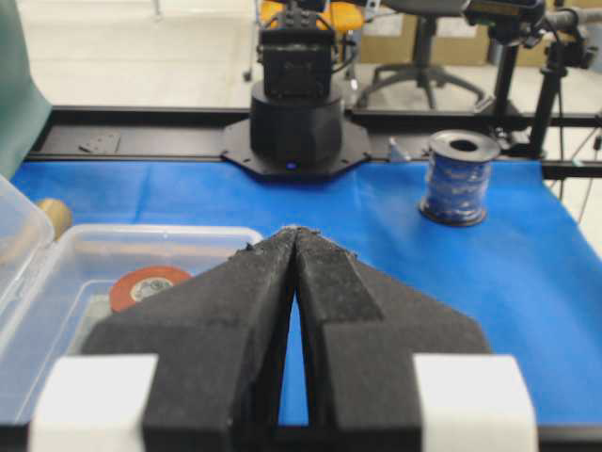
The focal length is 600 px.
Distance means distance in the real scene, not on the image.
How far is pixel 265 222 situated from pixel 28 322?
0.299 meters

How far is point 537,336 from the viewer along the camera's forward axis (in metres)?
0.526

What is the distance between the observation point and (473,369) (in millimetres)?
79

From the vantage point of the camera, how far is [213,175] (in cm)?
78.8

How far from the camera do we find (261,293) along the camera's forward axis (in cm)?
10.7

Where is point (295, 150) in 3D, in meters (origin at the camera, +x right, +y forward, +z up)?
(0.007, 0.769, 0.092)

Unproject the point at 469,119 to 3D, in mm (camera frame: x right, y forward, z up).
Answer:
(282, 938, 162)

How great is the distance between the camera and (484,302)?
0.568 metres

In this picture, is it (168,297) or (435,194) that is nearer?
(168,297)

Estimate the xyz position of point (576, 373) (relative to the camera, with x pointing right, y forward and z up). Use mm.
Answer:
(233, 486, -123)

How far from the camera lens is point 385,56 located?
3.542 meters

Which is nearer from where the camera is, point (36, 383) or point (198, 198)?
point (36, 383)

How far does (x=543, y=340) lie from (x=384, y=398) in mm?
496

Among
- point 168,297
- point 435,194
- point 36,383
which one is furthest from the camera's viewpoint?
point 435,194

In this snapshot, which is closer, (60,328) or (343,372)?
(343,372)

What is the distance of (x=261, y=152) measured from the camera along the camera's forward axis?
0.798m

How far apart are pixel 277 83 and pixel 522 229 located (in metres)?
0.340

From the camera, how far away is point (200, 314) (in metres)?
0.097

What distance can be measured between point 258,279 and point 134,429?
4.6 centimetres

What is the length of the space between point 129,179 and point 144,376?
2.388ft

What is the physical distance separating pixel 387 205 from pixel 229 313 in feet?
2.116

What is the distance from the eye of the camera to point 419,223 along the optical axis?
693mm

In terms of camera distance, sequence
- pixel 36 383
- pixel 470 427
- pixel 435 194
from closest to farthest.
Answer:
1. pixel 470 427
2. pixel 36 383
3. pixel 435 194
